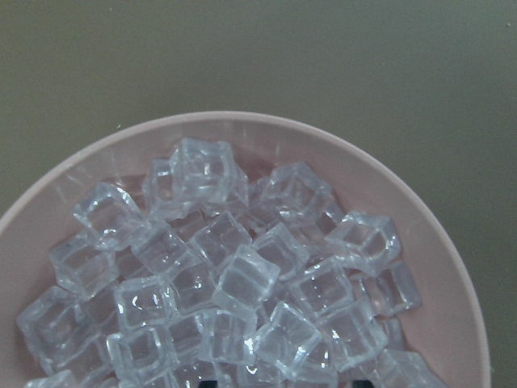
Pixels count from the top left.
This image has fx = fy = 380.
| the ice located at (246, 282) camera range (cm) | 18 |
